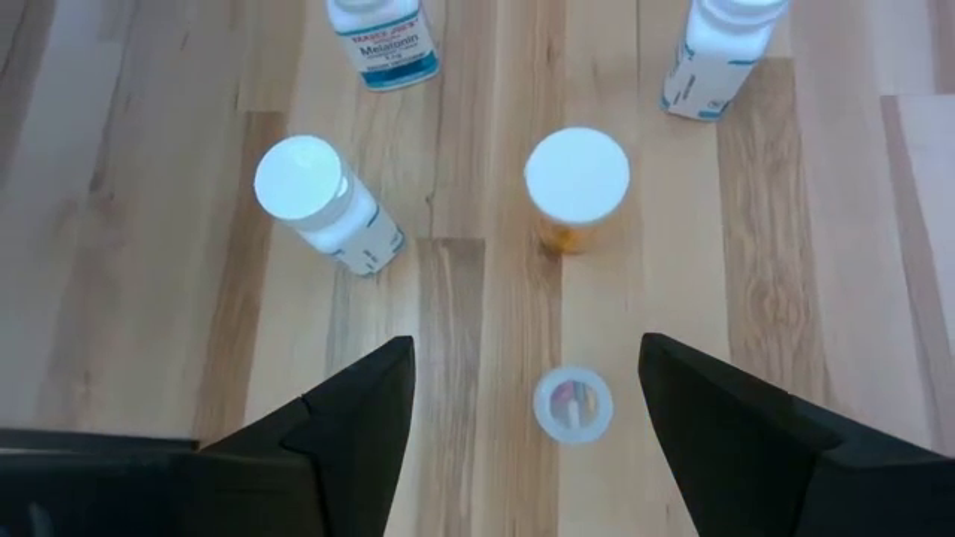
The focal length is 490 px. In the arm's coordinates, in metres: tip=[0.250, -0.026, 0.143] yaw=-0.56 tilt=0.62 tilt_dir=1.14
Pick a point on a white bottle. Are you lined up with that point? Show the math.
White bottle: at (314, 194)
Going straight down, the gripper lands at: (527, 386)
Offset right in the picture ≈ -0.087 m
Offset up in the picture ≈ 0.075 m
Picture right, in the arm's axes = (cos(yaw), sin(yaw)) = (cos(-0.56), sin(-0.56)) = (0.847, -0.531)
Picture up, in the arm's axes = (-sin(yaw), cos(yaw)) = (0.531, 0.847)
Move = offset right × picture right + offset up × picture up = -0.087 × (0.847, -0.531) + 0.075 × (0.531, 0.847) = (-0.034, 0.110) m
Target = tip + move = (0.250, -0.026) + (-0.034, 0.110) = (0.216, 0.084) m
Distance to move = √((-0.034)² + 0.110²) = 0.115 m
Lined up (within 0.02 m)? 0.115 ≥ 0.02, so no
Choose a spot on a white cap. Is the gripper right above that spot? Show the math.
White cap: at (578, 164)
Going straight down, the gripper lands at: (527, 386)
Offset right in the picture ≈ 0.025 m
Offset up in the picture ≈ 0.092 m
Picture right, in the arm's axes = (cos(yaw), sin(yaw)) = (cos(-0.56), sin(-0.56)) = (0.847, -0.531)
Picture up, in the arm's axes = (-sin(yaw), cos(yaw)) = (0.531, 0.847)
Move = offset right × picture right + offset up × picture up = 0.025 × (0.847, -0.531) + 0.092 × (0.531, 0.847) = (0.070, 0.065) m
Target = tip + move = (0.250, -0.026) + (0.070, 0.065) = (0.320, 0.039) m
Distance to move = √(0.070² + 0.065²) = 0.096 m
Lined up (within 0.02 m)? 0.096 ≥ 0.02, so no
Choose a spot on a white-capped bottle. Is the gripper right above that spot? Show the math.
White-capped bottle: at (382, 30)
Going straight down, the gripper lands at: (527, 386)
Offset right in the picture ≈ -0.072 m
Offset up in the picture ≈ 0.183 m
Picture right, in the arm's axes = (cos(yaw), sin(yaw)) = (cos(-0.56), sin(-0.56)) = (0.847, -0.531)
Picture up, in the arm's axes = (-sin(yaw), cos(yaw)) = (0.531, 0.847)
Move = offset right × picture right + offset up × picture up = -0.072 × (0.847, -0.531) + 0.183 × (0.531, 0.847) = (0.036, 0.193) m
Target = tip + move = (0.250, -0.026) + (0.036, 0.193) = (0.286, 0.167) m
Distance to move = √(0.036² + 0.193²) = 0.196 m
Lined up (within 0.02 m)? 0.196 ≥ 0.02, so no
